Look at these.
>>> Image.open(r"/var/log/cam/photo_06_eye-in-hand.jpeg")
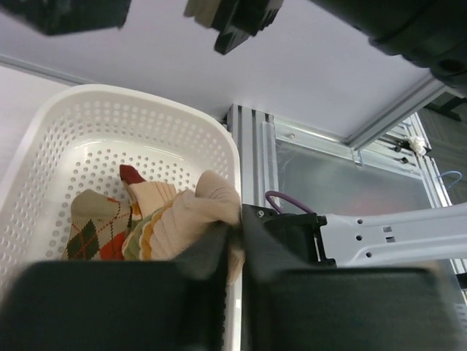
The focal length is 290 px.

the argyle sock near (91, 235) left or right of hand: Left
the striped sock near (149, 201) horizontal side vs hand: Left
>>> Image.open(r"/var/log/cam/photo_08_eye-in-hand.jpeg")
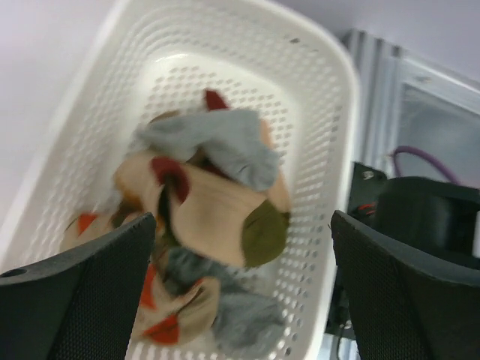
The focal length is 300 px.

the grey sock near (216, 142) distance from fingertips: 124 mm
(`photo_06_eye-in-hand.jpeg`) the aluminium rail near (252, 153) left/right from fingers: Right by 28 mm
